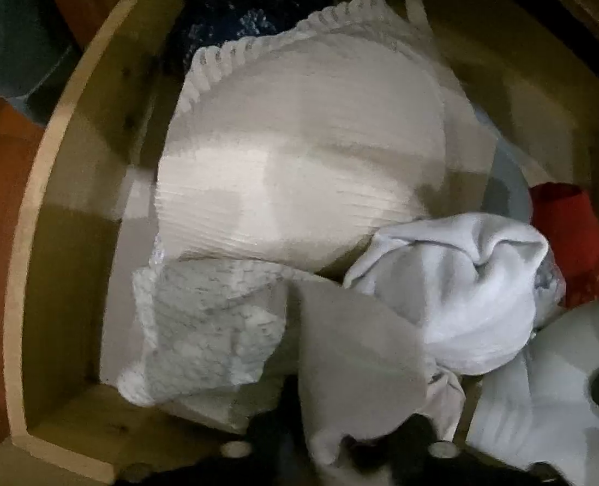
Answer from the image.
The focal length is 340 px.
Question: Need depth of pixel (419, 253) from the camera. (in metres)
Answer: Approximately 0.100m.

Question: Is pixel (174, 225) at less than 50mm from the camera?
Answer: no

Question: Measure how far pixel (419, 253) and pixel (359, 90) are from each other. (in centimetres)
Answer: roughly 6.3cm

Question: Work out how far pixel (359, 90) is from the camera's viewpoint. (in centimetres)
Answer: Pixel (359, 90) sits about 11.3cm away.

